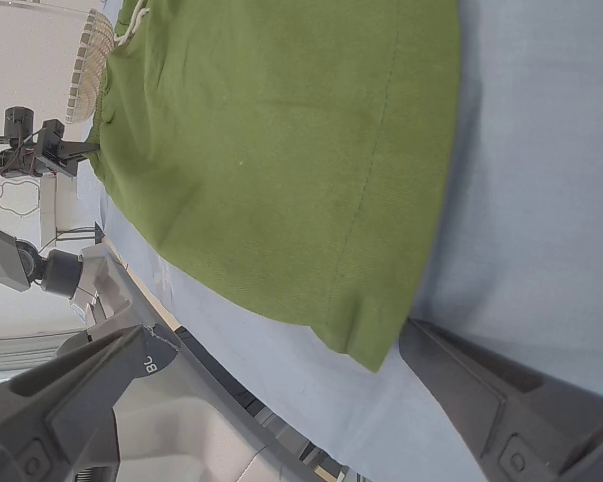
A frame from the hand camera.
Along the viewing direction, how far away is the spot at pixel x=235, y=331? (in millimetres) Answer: Maybe 159 mm.
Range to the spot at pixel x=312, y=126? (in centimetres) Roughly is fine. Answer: Roughly 10 cm from the viewpoint.
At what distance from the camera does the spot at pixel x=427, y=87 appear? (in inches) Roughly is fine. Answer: Around 3 in.
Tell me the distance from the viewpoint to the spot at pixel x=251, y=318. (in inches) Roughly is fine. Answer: Roughly 6 in.
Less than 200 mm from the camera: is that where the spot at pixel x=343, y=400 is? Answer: Yep.
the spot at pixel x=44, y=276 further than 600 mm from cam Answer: Nope.
